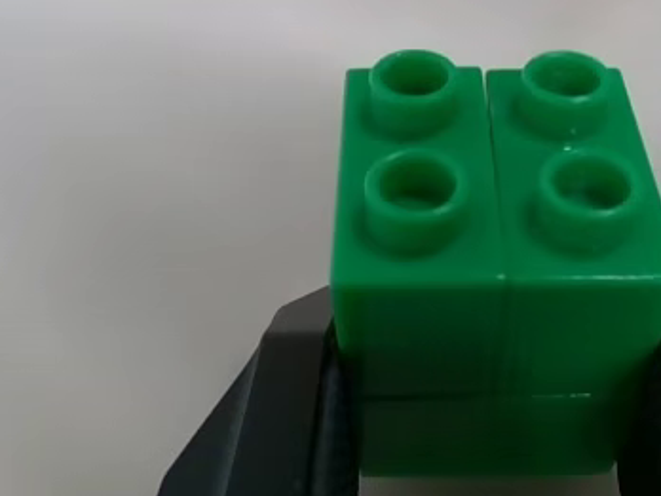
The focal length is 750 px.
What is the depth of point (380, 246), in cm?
7.3
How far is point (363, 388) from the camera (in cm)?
8.0
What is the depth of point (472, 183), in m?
0.078
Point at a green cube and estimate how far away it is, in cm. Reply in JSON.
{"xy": [416, 270], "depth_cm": 7.1}
